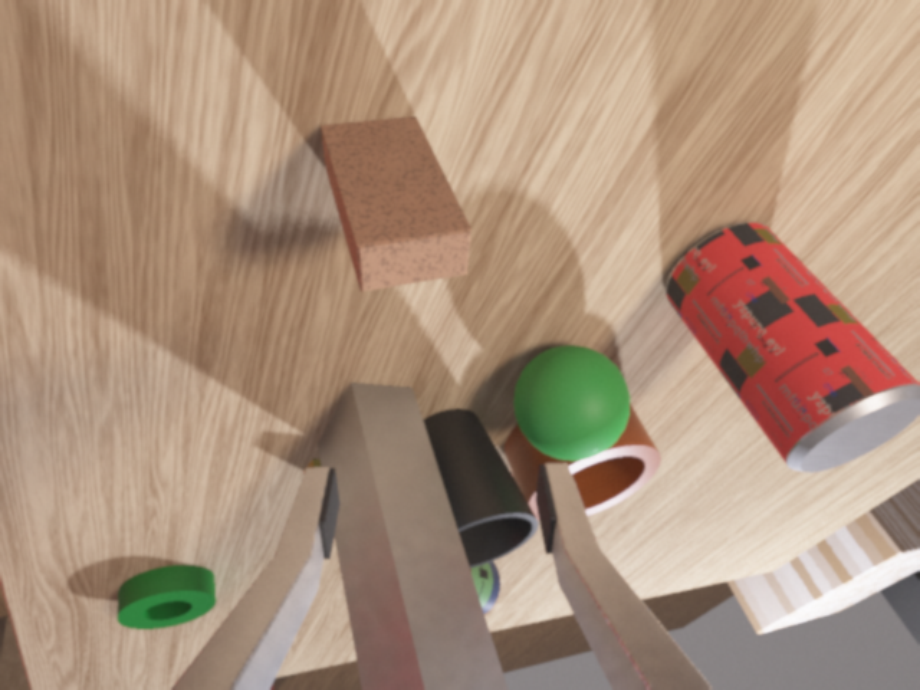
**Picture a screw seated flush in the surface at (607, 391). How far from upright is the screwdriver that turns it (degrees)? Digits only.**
63

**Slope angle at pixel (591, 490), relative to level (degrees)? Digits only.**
90

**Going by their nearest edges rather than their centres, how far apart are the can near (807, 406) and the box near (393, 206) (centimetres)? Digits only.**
16.8

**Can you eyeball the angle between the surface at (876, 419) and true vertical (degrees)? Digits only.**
90

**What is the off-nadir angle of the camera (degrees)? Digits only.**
52

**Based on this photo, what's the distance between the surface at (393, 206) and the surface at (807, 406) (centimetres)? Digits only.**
20.3

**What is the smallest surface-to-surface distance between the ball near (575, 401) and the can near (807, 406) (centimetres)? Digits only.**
4.5

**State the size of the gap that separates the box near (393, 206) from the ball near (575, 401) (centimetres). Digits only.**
14.1

